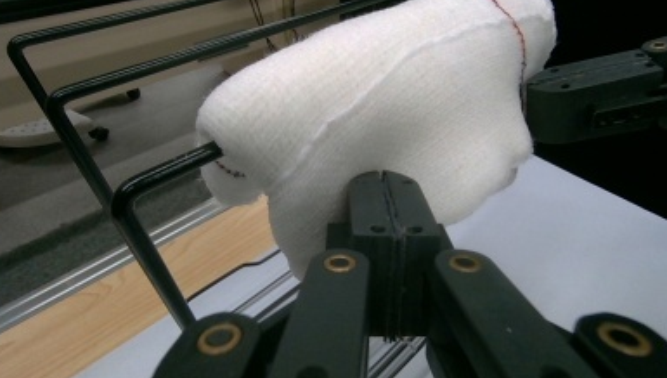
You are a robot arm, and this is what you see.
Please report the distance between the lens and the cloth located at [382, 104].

Roughly 0.096 meters.

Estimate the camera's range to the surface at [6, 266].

Roughly 1.122 meters.

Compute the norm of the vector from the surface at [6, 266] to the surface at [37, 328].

Roughly 1.040 meters.

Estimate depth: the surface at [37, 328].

Roughly 0.349 meters.

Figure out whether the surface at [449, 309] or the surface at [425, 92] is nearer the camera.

The surface at [449, 309].

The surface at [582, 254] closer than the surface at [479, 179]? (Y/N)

N.

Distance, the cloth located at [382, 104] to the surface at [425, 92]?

Roughly 0.015 meters.

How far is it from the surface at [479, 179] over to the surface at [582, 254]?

Roughly 0.355 meters.

